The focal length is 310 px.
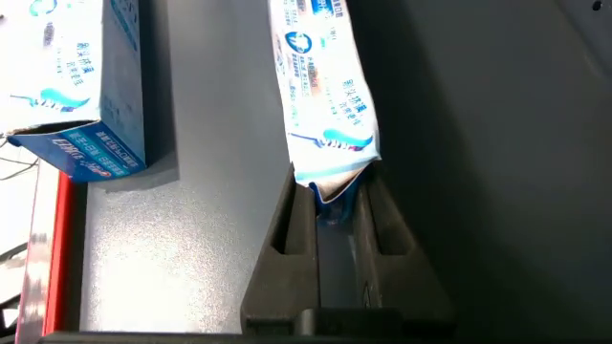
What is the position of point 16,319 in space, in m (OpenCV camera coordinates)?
(-0.115, 0.059, 0.126)

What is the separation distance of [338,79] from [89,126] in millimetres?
92

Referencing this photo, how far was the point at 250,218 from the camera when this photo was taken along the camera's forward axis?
0.142 m

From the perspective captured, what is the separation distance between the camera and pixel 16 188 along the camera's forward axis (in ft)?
0.459

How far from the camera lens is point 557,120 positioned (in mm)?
164

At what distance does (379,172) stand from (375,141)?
0.010 metres

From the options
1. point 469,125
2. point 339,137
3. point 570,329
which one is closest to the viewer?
point 339,137

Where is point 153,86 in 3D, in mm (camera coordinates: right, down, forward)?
(-81, -46, 169)

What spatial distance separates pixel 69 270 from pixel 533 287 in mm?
198

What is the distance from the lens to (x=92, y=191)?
0.144 meters

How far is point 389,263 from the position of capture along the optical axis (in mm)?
80

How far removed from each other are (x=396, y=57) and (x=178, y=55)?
12.5 centimetres

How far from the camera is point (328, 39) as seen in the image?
0.125 m

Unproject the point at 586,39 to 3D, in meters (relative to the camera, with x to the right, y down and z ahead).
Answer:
(0.164, -0.078, 0.182)

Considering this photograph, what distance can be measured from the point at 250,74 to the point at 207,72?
2.4 cm

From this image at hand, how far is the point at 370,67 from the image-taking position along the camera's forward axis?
7.11 inches

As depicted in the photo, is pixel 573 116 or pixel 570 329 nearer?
pixel 570 329

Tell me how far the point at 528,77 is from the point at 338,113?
0.443 ft

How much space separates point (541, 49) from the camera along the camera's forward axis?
0.604ft

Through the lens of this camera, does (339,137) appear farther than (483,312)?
No

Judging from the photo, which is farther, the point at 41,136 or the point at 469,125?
the point at 469,125

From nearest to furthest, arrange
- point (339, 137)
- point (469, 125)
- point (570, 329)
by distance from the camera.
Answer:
1. point (339, 137)
2. point (570, 329)
3. point (469, 125)

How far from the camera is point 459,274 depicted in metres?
0.139
